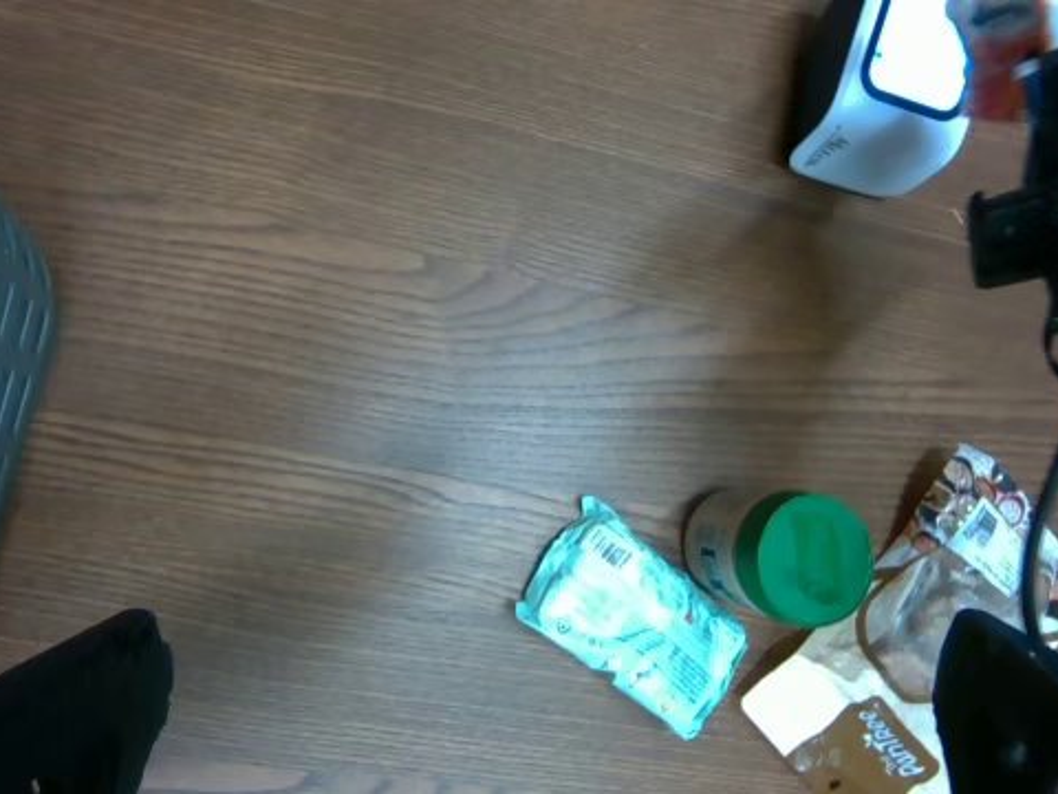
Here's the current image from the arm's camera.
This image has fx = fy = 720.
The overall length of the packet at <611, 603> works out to 0.122 m.
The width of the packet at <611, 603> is 0.069 m.
